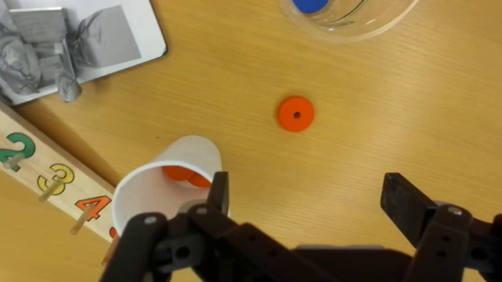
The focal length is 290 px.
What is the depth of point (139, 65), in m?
0.281
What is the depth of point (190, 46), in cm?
27.6
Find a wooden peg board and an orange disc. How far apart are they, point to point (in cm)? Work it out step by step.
Wooden peg board: pixel (49, 163), depth ≈ 28.5 cm
Orange disc: pixel (295, 108), depth ≈ 29.2 cm
Offset across the image ≈ 25.1 cm
Depth offset = 29.2 − 28.5 = 0.7 cm
Total distance = √(offset across the image² + depth offset²) = √(25.1² + 0.7²) = 25.1 cm
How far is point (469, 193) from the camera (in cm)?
34.2
